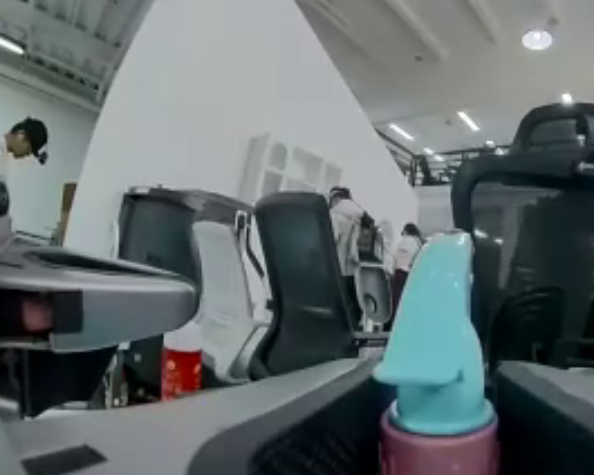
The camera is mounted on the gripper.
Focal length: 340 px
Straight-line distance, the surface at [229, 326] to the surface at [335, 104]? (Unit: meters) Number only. 3.374
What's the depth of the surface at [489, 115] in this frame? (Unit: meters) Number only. 5.086
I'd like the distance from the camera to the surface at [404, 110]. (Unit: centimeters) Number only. 625.8
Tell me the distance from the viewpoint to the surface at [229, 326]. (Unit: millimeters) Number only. 1372
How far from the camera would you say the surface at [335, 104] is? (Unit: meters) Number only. 4.030
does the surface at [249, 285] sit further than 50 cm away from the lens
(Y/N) Y
